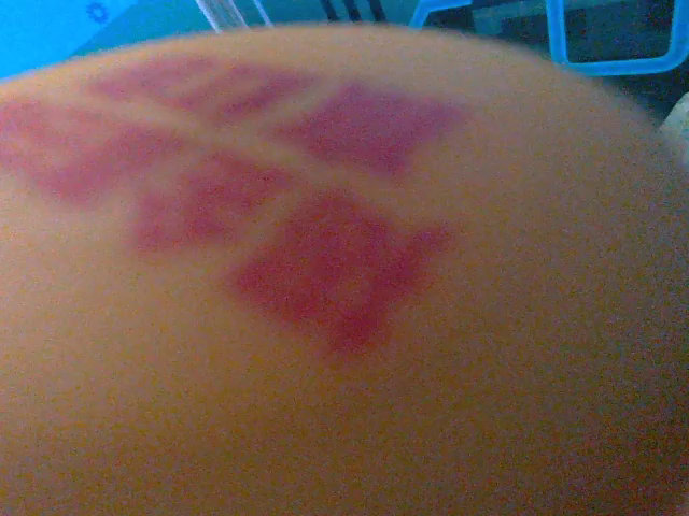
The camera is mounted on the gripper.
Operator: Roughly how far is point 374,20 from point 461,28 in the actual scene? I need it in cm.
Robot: 13.6
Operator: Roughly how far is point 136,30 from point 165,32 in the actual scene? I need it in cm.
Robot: 4.8
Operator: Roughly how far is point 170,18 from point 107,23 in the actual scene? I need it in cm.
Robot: 10.3
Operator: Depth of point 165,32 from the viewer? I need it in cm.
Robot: 70.1
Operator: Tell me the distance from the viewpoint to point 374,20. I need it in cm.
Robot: 60.4
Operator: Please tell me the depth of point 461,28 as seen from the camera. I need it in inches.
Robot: 21.1
